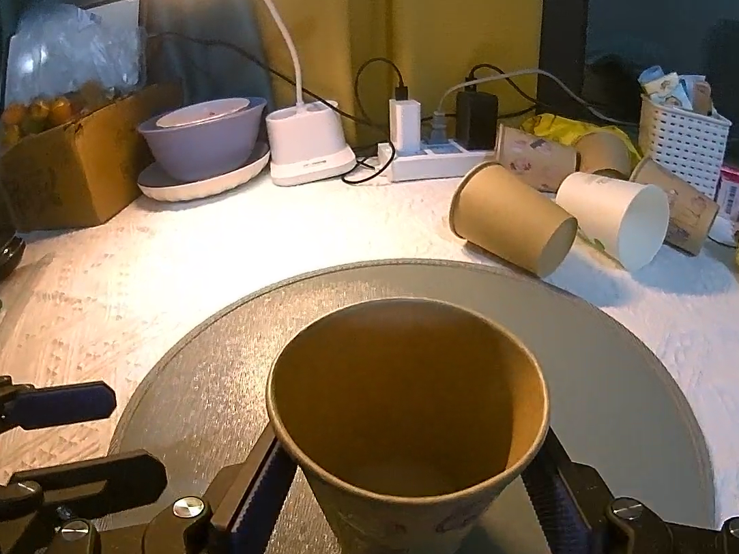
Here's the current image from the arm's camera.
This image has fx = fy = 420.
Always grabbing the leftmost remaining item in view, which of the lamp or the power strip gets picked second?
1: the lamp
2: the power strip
2: the power strip
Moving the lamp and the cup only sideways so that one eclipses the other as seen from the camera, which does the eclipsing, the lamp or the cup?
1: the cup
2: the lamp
1: the cup
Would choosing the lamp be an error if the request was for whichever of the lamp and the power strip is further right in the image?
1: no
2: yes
2: yes
